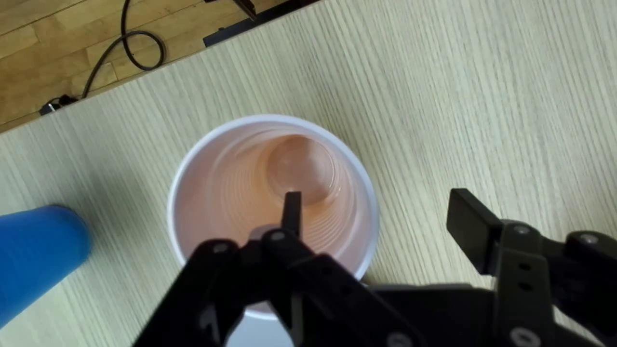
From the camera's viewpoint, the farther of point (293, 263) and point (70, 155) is point (70, 155).
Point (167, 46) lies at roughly 0.998 meters from the camera.
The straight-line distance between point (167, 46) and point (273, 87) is 0.880 meters.
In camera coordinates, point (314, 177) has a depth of 0.266 meters.
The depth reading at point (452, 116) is 0.253 meters.
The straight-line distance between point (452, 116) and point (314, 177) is 0.109 meters.
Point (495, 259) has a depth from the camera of 0.128 meters.
